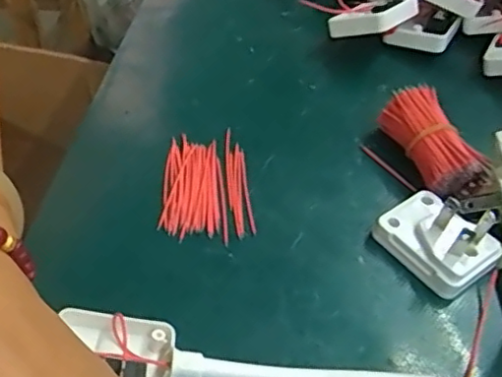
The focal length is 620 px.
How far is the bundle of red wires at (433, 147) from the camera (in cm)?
31.2
